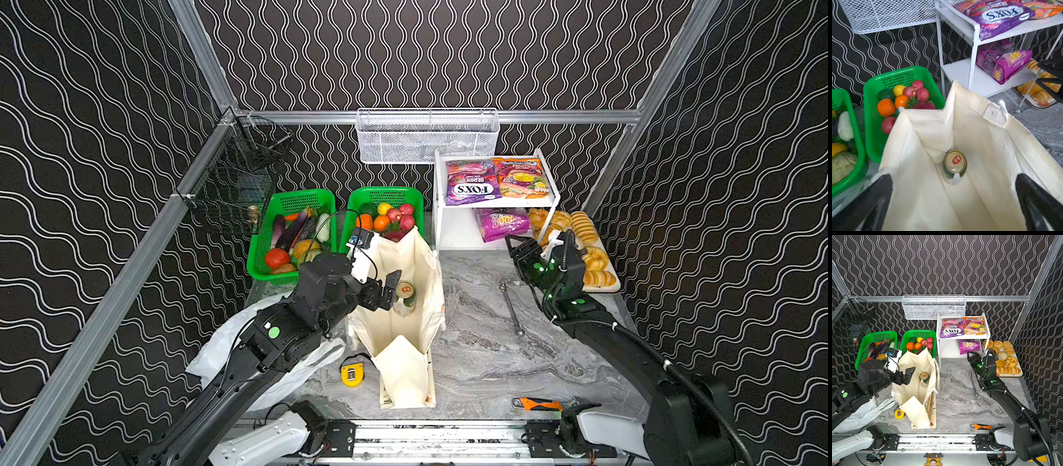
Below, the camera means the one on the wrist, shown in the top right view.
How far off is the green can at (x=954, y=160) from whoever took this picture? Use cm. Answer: Close to 32.8cm.
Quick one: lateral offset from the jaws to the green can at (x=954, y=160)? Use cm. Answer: Something like 0.3cm to the right.
